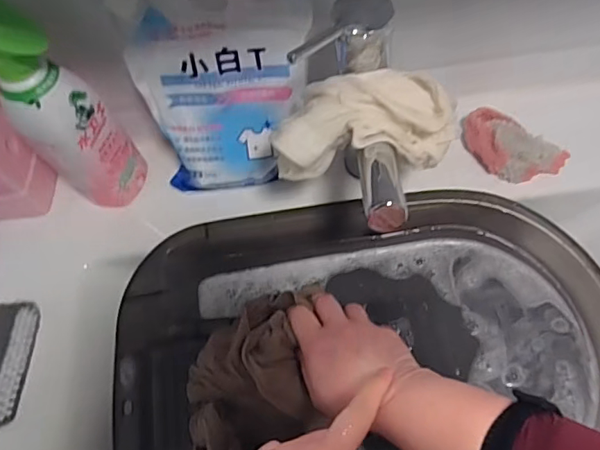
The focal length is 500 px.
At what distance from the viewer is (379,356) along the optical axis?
36.4 centimetres

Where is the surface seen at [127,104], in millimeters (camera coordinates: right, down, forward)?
(-174, -123, 533)

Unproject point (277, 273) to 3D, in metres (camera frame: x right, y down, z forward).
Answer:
(-0.024, 0.054, 0.560)

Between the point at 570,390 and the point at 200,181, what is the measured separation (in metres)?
0.42

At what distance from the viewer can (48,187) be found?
56.4cm

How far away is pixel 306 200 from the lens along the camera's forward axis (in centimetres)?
52.2

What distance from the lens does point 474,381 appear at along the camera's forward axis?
18.99 inches

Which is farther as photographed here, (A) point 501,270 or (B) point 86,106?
(A) point 501,270

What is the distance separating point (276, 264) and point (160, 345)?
148 mm

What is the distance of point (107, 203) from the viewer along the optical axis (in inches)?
21.37

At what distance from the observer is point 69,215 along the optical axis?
22.79 inches

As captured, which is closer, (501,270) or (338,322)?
(338,322)

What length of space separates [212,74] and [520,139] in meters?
0.30

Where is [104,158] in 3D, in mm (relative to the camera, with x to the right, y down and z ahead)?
(-184, -63, 497)

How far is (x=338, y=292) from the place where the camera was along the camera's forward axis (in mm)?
546

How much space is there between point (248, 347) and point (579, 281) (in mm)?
332

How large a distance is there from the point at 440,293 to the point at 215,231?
24.4 centimetres

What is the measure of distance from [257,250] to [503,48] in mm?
423

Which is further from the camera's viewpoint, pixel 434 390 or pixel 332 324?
pixel 332 324

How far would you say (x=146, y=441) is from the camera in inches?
17.87

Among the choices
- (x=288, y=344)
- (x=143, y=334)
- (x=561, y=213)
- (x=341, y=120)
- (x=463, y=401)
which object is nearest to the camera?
(x=463, y=401)

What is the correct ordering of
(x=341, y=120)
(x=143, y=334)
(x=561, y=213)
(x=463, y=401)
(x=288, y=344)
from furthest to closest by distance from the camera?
(x=561, y=213) → (x=143, y=334) → (x=288, y=344) → (x=341, y=120) → (x=463, y=401)

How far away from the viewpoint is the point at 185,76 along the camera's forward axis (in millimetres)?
462
